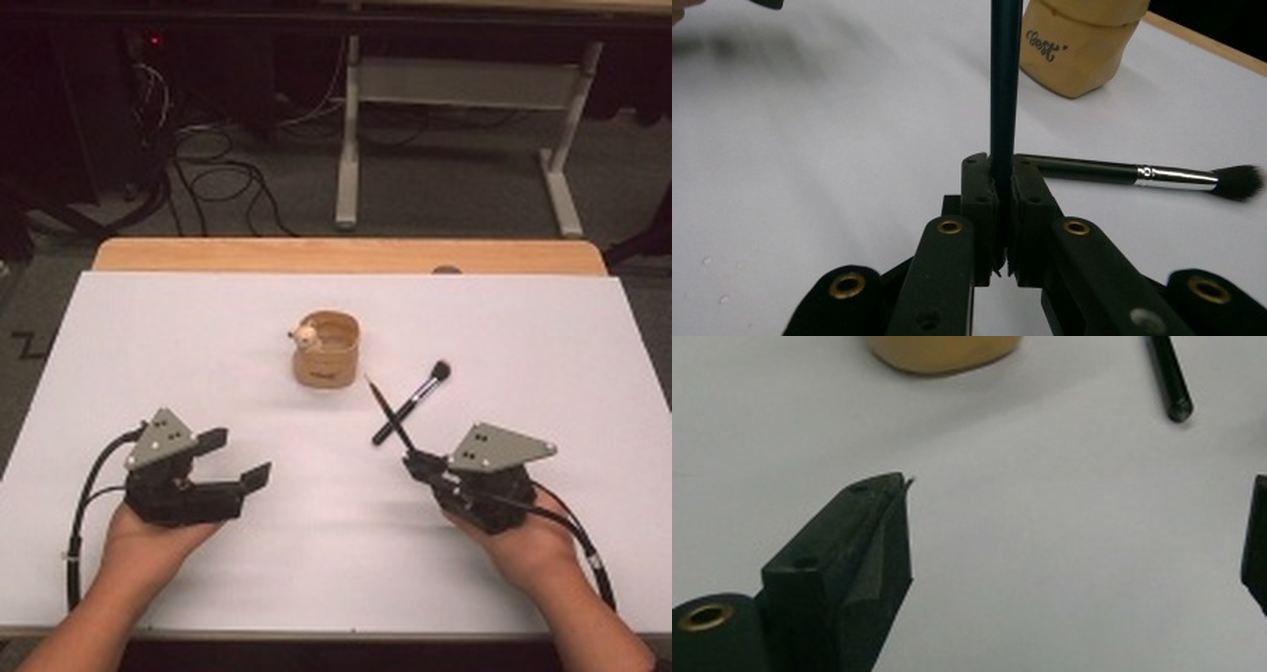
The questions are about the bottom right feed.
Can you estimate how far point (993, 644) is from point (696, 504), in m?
0.110 m

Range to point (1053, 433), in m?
0.221 m

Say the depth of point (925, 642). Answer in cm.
15.4 cm

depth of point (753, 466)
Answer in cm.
19.5 cm

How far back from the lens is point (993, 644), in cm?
15.4 cm

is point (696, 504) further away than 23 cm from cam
nope

